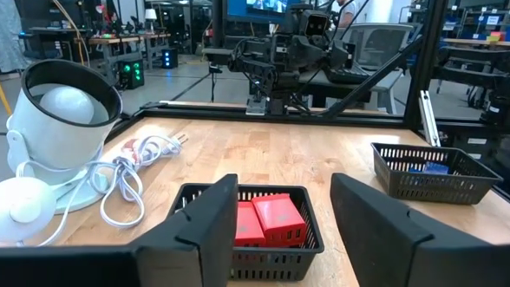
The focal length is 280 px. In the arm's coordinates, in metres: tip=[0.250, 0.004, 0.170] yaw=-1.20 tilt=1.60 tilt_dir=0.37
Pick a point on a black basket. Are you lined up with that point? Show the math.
Black basket: at (272, 262)
Going straight down, the gripper lands: below the image
Gap right in the image ≈ 0.009 m
Gap up in the image ≈ 0.119 m
Image right, in the arm's axes = (cos(yaw), sin(yaw)) = (cos(-1.20), sin(-1.20)) = (0.362, -0.932)
Image up, in the arm's axes = (-sin(yaw), cos(yaw)) = (0.932, 0.362)
Move = gap right × image right + gap up × image up = 0.009 × (0.362, -0.932) + 0.119 × (0.932, 0.362) = (0.114, 0.035) m
Target = tip + move = (0.250, 0.004) + (0.114, 0.035) = (0.364, 0.039) m
Distance to move = √(0.114² + 0.035²) = 0.119 m
Lined up (within 0.02 m)? 0.119 ≥ 0.02, so no
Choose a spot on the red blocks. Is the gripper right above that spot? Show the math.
Red blocks: at (276, 218)
Going straight down, the gripper lands: below the image
Gap right in the image ≈ 0.013 m
Gap up in the image ≈ 0.152 m
Image right, in the arm's axes = (cos(yaw), sin(yaw)) = (cos(-1.20), sin(-1.20)) = (0.362, -0.932)
Image up, in the arm's axes = (-sin(yaw), cos(yaw)) = (0.932, 0.362)
Move = gap right × image right + gap up × image up = 0.013 × (0.362, -0.932) + 0.152 × (0.932, 0.362) = (0.146, 0.043) m
Target = tip + move = (0.250, 0.004) + (0.146, 0.043) = (0.396, 0.047) m
Distance to move = √(0.146² + 0.043²) = 0.152 m
Lined up (within 0.02 m)? 0.152 ≥ 0.02, so no
